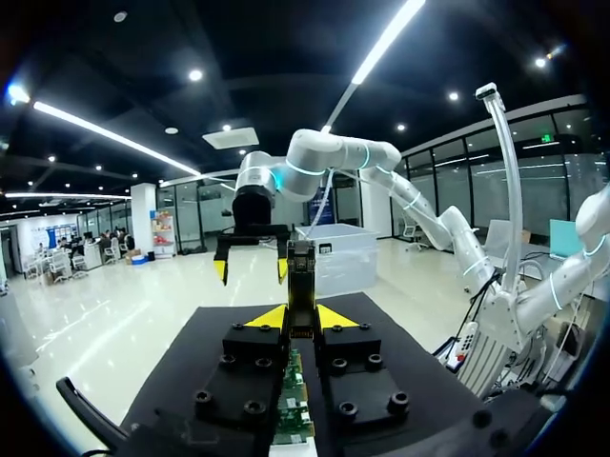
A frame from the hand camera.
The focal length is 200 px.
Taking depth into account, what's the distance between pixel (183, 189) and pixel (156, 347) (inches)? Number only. 199.8
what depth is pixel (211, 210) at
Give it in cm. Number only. 533.8
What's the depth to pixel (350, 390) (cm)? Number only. 5.3
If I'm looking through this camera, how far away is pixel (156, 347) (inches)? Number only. 50.1
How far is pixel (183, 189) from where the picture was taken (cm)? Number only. 513.4
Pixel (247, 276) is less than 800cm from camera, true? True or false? true
